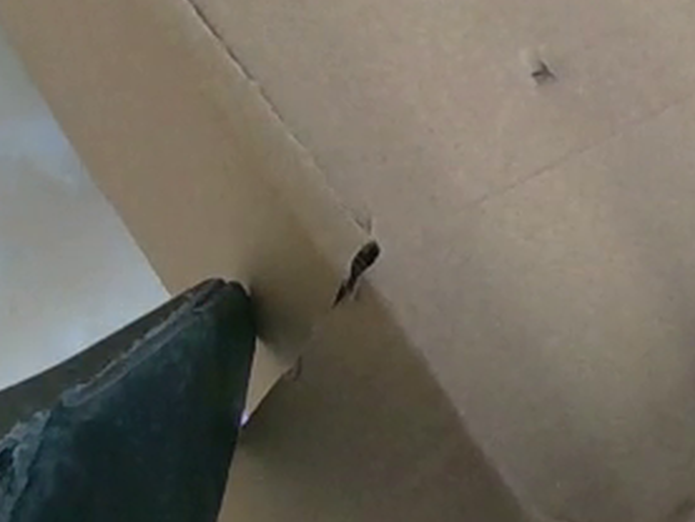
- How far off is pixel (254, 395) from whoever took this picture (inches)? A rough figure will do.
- Roughly 6 inches.
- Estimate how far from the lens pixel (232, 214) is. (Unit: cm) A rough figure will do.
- Depth: 15 centimetres.
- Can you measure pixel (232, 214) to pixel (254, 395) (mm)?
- Around 26 millimetres, point to point.
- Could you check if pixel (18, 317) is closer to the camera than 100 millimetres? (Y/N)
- N
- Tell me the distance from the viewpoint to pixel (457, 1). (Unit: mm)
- Its depth is about 150 millimetres.
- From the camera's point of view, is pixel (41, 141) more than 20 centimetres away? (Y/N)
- Y
